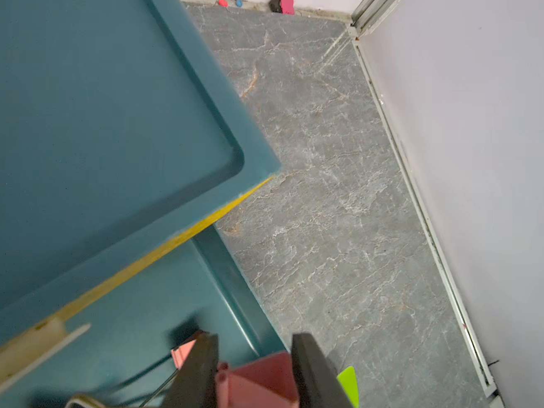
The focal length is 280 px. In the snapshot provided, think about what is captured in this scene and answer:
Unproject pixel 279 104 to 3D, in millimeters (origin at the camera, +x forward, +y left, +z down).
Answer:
(396, -10, -134)

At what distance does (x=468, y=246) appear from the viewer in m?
0.50

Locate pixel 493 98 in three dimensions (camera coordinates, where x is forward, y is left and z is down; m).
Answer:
(0.428, -0.317, -0.144)

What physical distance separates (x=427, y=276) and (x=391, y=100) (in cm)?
30.1

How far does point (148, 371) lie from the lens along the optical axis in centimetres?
18.9

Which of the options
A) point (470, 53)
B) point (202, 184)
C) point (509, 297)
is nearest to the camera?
point (202, 184)

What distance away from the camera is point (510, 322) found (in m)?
0.48

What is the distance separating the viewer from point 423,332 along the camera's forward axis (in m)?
0.41

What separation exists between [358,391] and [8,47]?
404 mm

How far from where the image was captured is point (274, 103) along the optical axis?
1.289ft

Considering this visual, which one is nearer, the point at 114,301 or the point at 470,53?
the point at 114,301

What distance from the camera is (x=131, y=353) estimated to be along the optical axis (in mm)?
186

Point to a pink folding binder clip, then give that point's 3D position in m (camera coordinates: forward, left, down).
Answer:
[260,393], at (0.073, 0.003, 0.045)

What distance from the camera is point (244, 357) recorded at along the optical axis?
0.22 meters

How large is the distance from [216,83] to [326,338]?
0.32m

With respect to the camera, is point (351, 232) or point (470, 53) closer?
point (351, 232)

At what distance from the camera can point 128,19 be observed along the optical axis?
0.09m

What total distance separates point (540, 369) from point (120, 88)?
2.097 ft
